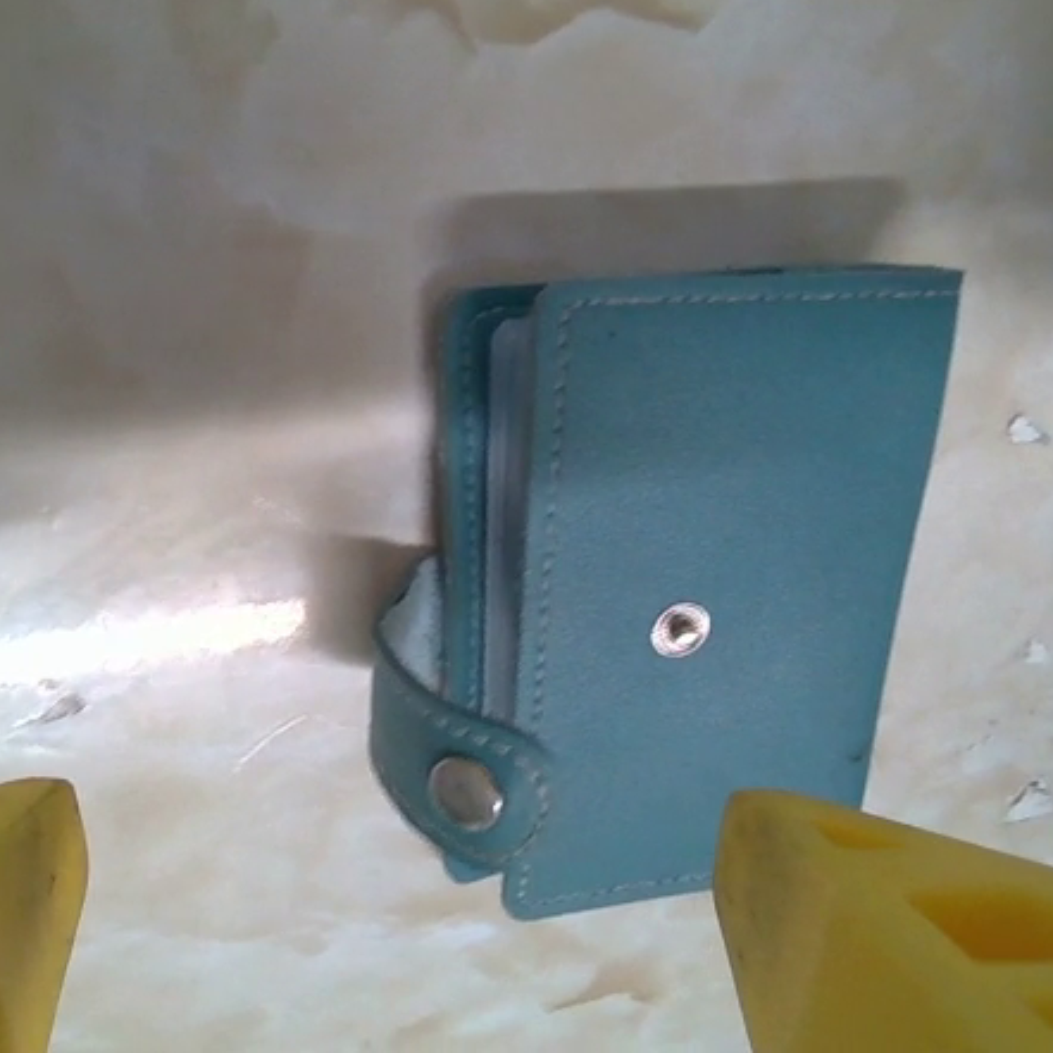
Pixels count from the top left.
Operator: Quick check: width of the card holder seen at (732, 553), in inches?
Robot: Probably around 3.1 in.
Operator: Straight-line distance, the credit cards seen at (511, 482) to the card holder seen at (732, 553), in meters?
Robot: Somewhere around 0.036 m.
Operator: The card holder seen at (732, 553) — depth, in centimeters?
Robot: Close to 14.0 cm.
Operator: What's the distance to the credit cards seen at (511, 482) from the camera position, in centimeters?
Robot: Estimated at 13.3 cm.
